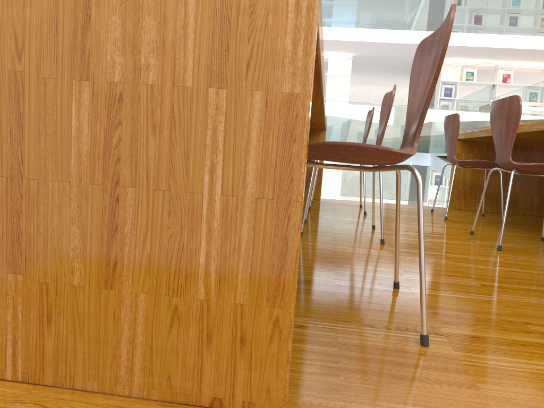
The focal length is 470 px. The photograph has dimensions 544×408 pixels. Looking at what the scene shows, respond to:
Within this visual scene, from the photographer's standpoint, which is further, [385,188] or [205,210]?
[385,188]

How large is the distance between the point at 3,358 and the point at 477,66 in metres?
9.94

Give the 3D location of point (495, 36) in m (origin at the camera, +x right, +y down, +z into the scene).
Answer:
(3.75, -2.82, 7.92)

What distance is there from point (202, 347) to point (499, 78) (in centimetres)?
998

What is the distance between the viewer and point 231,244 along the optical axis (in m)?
0.65

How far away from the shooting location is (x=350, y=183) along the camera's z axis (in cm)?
387

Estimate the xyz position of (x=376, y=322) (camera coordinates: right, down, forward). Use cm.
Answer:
(24, 27, 108)

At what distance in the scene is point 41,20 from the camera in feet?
2.13

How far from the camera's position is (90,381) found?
70 cm

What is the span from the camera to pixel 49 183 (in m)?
0.67

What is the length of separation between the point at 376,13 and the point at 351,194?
553 cm

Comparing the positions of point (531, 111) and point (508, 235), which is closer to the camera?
point (508, 235)

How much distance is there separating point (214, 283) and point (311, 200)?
7.95ft

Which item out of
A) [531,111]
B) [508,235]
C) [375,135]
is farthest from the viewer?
[531,111]

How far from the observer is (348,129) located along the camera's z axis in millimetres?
3824

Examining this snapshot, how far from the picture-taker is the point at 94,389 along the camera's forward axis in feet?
2.30

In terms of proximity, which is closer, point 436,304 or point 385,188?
point 436,304

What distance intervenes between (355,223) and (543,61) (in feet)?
26.5

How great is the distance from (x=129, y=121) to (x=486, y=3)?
8901mm

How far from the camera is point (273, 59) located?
2.03 feet

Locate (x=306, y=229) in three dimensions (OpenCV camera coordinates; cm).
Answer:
(17, 12, 231)

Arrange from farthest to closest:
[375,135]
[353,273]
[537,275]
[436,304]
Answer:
[375,135] → [537,275] → [353,273] → [436,304]

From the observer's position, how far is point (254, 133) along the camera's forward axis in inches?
24.8
